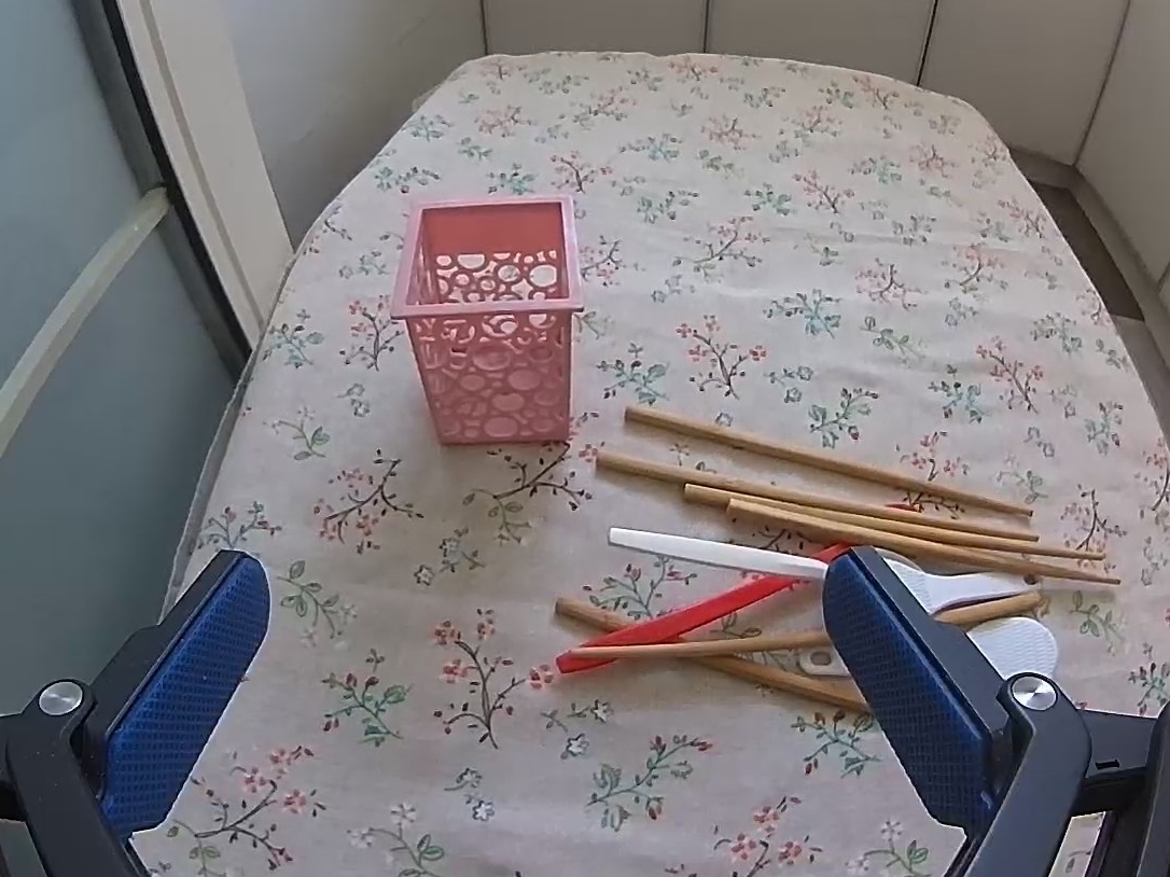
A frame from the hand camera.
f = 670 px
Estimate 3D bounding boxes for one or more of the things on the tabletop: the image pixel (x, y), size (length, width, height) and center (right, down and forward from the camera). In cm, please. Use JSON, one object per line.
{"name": "pink plastic basket", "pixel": [532, 419], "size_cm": [7.9, 7.8, 10.0], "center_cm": [-4.3, -5.3, 32.0]}

